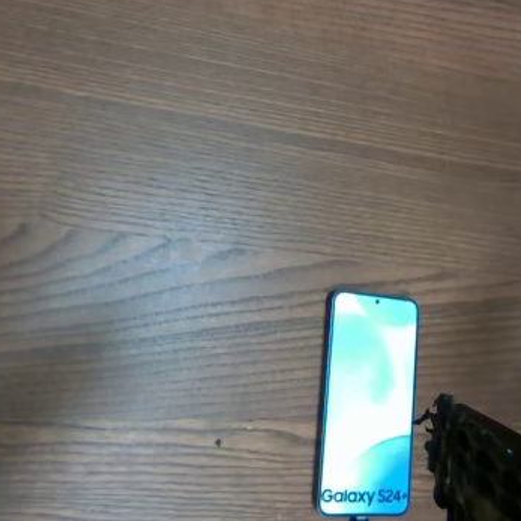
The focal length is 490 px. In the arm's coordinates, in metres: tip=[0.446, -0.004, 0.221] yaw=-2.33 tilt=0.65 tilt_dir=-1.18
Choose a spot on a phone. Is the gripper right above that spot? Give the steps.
Phone: at (362, 490)
Going straight down, the gripper lands at: (93, 348)
Gap right in the image ≈ 0.190 m
Gap up in the image ≈ -0.101 m
Image right, in the arm's axes = (cos(yaw), sin(yaw)) = (cos(-2.33), sin(-2.33)) = (-0.688, -0.725)
Image up, in the arm's axes = (-sin(yaw), cos(yaw)) = (0.725, -0.688)
Move = gap right × image right + gap up × image up = 0.190 × (-0.688, -0.725) + (-0.101) × (0.725, -0.688) = (-0.204, -0.068) m
Goal = tip + move = (0.446, -0.004) + (-0.204, -0.068) = (0.242, -0.072) m
Length of the move = √((-0.204)² + (-0.068)²) = 0.215 m
Lined up (within 0.02 m)? 0.215 ≥ 0.02, so no
